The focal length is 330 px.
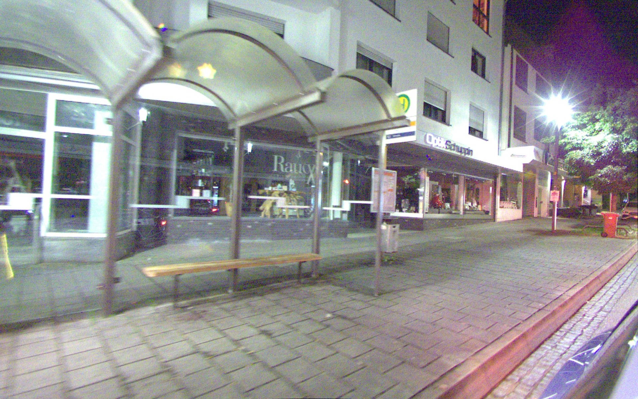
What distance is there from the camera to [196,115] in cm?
841

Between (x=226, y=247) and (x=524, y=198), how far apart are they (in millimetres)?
19935

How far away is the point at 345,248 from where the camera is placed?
8336 mm

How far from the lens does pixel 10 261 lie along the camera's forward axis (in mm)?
5784

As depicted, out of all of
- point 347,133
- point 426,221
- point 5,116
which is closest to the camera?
point 347,133

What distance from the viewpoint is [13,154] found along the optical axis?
11496 millimetres

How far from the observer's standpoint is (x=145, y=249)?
7.38m

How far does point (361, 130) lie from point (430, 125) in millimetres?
9486

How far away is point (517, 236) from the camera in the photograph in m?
11.3

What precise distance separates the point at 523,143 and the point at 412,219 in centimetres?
1090

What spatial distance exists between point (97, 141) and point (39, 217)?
1651 mm

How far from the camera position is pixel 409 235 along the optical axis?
10996mm

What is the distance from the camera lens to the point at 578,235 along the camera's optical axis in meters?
12.1

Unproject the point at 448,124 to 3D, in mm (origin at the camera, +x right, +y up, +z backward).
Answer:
(5802, 2948, -14299)

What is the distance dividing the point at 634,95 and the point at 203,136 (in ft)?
51.8

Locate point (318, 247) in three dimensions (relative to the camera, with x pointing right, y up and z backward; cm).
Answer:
(10, -127, -833)

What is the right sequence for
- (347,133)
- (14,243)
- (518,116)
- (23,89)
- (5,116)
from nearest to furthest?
1. (347,133)
2. (23,89)
3. (14,243)
4. (5,116)
5. (518,116)

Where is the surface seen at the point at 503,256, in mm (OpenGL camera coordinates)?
(4292, -1324, -7511)

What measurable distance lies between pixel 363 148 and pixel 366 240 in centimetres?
294

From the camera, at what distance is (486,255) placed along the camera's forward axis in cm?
756

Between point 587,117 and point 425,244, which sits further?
point 587,117

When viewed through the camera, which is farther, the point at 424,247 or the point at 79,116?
the point at 424,247

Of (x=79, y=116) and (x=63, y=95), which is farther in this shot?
(x=79, y=116)
